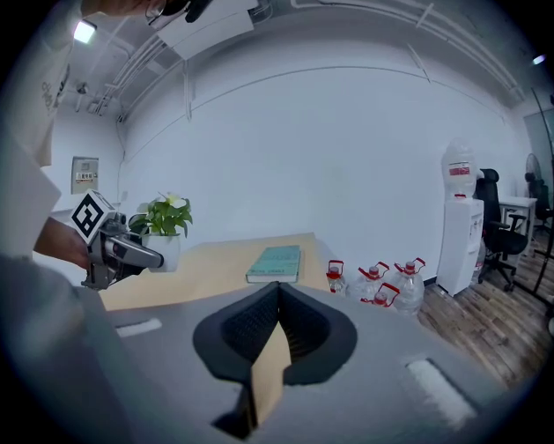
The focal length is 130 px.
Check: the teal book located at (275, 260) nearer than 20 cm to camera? No
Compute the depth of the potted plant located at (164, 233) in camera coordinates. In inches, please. 7.4 in, roughly.
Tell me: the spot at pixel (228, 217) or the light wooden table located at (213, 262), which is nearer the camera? The light wooden table located at (213, 262), I think.
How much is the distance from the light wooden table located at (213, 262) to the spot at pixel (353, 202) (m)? The distance is about 0.938 m.
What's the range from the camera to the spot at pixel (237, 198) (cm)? 100.8 cm or so.
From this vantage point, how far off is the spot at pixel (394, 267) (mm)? Roughly 694 mm from the viewpoint.
